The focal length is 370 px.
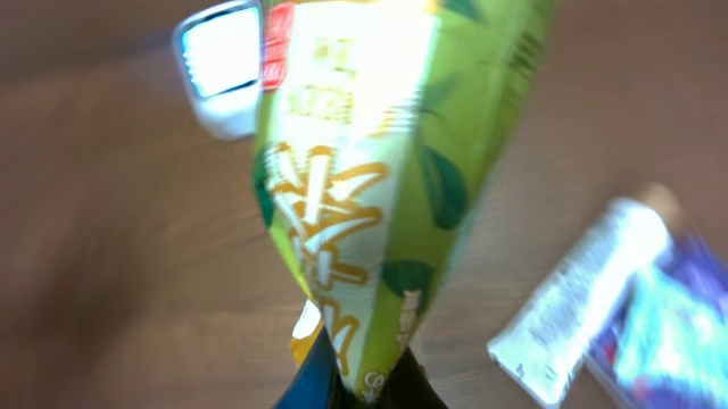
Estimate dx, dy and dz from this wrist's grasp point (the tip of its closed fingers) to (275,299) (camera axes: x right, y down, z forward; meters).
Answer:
(-0.094, 0.072, 0.314)

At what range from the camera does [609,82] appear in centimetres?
38.8

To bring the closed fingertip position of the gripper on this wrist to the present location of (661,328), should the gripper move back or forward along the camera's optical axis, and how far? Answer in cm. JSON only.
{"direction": "forward", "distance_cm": 17.4}

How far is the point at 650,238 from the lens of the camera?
0.305m

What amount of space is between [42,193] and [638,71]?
74.8 cm

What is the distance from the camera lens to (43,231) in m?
0.486

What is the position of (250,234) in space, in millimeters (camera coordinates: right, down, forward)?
(-128, 37, 429)

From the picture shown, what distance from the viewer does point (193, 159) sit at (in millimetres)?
465

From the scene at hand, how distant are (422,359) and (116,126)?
491 millimetres

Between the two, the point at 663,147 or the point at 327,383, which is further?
the point at 663,147

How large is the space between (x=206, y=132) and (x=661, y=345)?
50.2 centimetres

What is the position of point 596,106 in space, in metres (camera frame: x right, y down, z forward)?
(0.248, -0.102, 0.385)

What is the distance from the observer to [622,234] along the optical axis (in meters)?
0.315

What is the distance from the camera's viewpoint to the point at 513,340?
33.6cm

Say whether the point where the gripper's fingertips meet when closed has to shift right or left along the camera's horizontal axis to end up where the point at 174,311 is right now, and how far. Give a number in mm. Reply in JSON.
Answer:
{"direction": "left", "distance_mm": 217}

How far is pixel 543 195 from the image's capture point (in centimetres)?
37.8

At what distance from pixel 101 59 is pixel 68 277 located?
309 millimetres

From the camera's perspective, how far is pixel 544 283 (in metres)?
0.361

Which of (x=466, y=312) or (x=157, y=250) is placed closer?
(x=466, y=312)

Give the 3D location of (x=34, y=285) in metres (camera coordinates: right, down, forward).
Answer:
(-0.421, 0.107, 0.471)

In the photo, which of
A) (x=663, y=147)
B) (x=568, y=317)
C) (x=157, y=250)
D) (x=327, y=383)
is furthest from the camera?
(x=157, y=250)

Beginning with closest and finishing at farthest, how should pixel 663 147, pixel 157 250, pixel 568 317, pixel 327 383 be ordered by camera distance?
pixel 327 383 < pixel 568 317 < pixel 663 147 < pixel 157 250

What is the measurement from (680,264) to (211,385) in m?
0.463

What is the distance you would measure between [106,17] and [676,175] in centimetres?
74.5

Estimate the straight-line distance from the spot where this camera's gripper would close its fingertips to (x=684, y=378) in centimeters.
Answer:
30.0

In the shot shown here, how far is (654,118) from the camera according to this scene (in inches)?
14.66

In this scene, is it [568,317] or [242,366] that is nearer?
[568,317]
